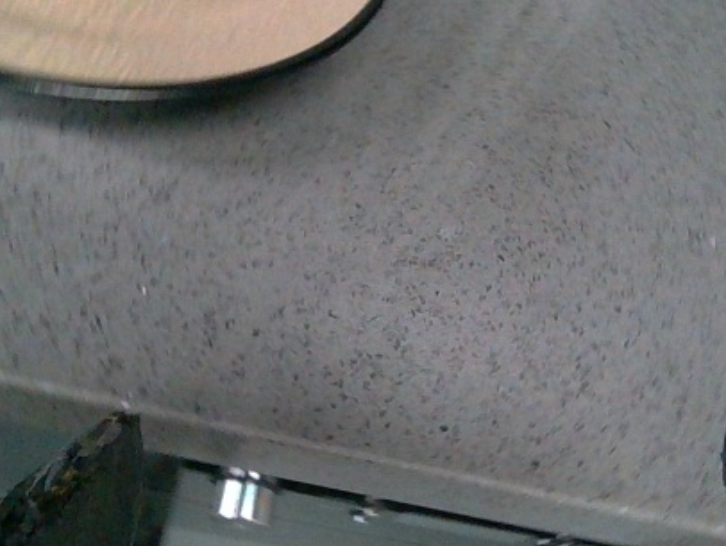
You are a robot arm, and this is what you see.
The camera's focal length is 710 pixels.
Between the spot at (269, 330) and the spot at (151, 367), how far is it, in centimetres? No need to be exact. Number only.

4

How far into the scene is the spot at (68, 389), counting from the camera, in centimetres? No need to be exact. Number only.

20

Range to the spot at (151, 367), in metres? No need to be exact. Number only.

0.21

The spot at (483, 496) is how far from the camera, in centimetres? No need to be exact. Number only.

23

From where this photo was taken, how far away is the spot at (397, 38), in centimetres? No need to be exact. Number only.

32

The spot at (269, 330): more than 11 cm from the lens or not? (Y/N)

Y

